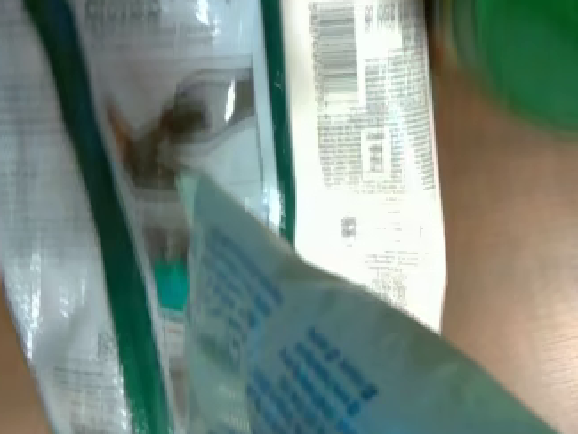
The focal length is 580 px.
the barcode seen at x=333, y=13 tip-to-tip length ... 2.9 centimeters
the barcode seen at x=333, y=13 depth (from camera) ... 16.3 centimeters
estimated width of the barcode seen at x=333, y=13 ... 1.3 centimeters
